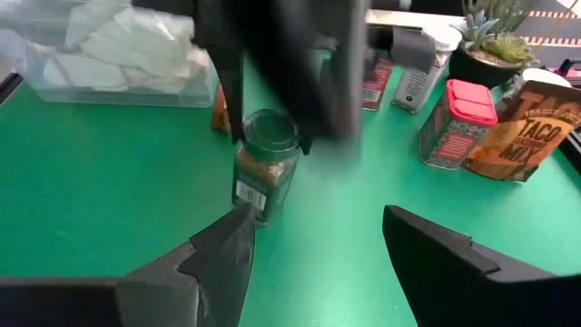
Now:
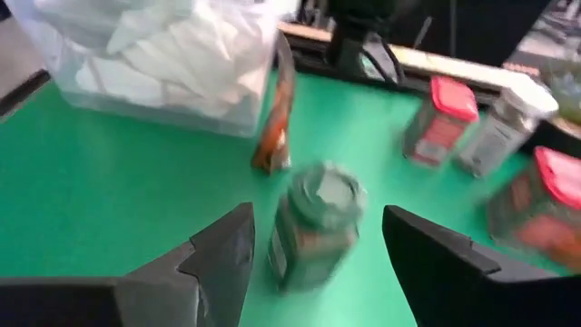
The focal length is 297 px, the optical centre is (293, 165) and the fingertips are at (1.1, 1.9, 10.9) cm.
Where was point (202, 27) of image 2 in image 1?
[142, 14]
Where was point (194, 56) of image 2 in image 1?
[143, 41]
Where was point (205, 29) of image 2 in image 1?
[145, 15]
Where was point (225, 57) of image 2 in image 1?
[170, 38]
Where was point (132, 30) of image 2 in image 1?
[83, 24]
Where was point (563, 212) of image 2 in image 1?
[465, 128]
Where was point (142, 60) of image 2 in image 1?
[98, 50]
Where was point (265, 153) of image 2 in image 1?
[218, 116]
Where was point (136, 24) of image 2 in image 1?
[85, 19]
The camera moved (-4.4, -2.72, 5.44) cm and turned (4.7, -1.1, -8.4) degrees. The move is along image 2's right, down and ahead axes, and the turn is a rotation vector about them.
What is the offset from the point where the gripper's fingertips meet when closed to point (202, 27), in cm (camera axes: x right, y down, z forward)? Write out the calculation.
Same point in image 1: (142, 14)
Lens distortion: small
Corrected for the turn = (142, 14) rotated by (-4.7, 1.1, 8.4) degrees = (176, 26)
Disparity in x = 176 - 202 = -26 px
Pixels from centre = 176 - 293 = -117 px
Depth = (focal length · move right - pixels from centre · move ahead) / disparity = (297 · (-4.4) - (-117) · 5.44) / (-26) = (-1306.8 - (-636.48)) / (-26) = -670.32 / (-26) = 25.8 cm
Right of the camera = (x - centre x) · depth / focal length = (202 - 293) · 25.8 / 297 = -7.9 cm
Down from the camera = (y - centre y) · depth / focal length = (27 - 165) · 25.8 / 297 = -12.0 cm
From the fingertips = (right, down, depth) - fingertips = (-7.9, -12.0, 25.8) - (1.1, 1.9, 10.9) = (-9.0, -13.9, 14.9) cm
Between the fingers? no
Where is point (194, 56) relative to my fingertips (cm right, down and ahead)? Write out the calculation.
Same point in image 1: (143, 41)
Lens distortion: small, but the point shifts too little to triangulate reliably
Depth by eye ≈ 27.0 cm
Right of the camera = (x - centre x) · depth / focal length = (194 - 293) · 27.0 / 297 = -9.0 cm
Down from the camera = (y - centre y) · depth / focal length = (56 - 165) · 27.0 / 297 = -9.9 cm
From the fingertips = (right, down, depth) - fingertips = (-9.0, -9.9, 27.0) - (1.1, 1.9, 10.9) = (-10.1, -11.8, 16.1) cm
Between the fingers? no
